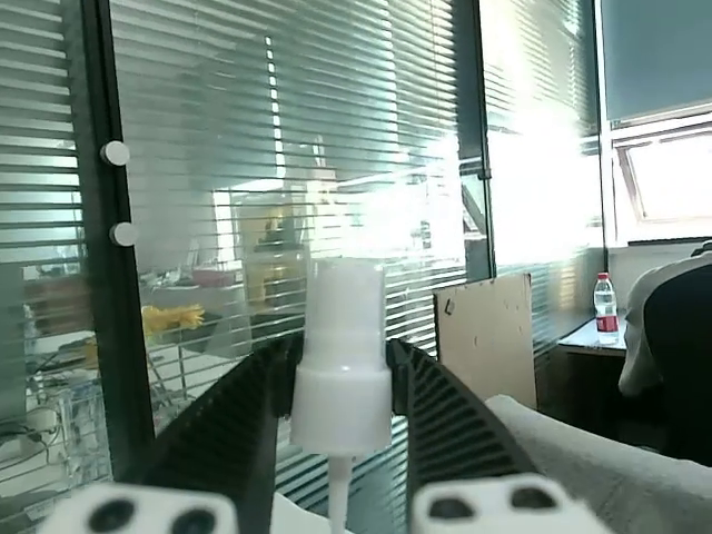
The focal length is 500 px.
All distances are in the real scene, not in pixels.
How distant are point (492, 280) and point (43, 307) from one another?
888mm

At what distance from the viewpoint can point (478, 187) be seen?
3.958 ft

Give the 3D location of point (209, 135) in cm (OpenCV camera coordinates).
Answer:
(-21.4, -18.0, 68.5)

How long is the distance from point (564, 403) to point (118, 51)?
1421 mm

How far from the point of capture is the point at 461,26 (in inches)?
44.82

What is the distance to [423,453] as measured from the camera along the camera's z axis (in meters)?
0.089

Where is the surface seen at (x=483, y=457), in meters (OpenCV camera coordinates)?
(0.020, 0.033, 0.086)

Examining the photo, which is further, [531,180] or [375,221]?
[531,180]

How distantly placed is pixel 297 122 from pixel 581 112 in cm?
121.2

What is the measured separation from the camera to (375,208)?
36.93 inches

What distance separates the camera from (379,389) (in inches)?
4.71

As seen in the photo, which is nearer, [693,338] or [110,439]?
[110,439]

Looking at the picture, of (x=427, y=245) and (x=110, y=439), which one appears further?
(x=427, y=245)

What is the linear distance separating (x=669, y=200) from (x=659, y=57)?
484mm

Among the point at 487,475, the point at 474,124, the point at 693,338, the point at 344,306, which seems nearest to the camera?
the point at 487,475

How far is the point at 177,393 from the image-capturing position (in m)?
0.658

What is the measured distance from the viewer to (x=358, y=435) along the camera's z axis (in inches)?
4.62

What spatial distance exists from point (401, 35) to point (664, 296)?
68.6cm

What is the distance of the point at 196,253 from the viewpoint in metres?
0.672

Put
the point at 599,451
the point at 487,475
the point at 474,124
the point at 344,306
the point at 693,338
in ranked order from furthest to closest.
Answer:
the point at 474,124 → the point at 693,338 → the point at 599,451 → the point at 344,306 → the point at 487,475

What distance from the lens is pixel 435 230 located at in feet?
3.565

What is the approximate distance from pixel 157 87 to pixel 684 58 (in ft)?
5.620

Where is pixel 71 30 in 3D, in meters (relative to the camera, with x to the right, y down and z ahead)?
(-0.321, -0.257, 0.544)
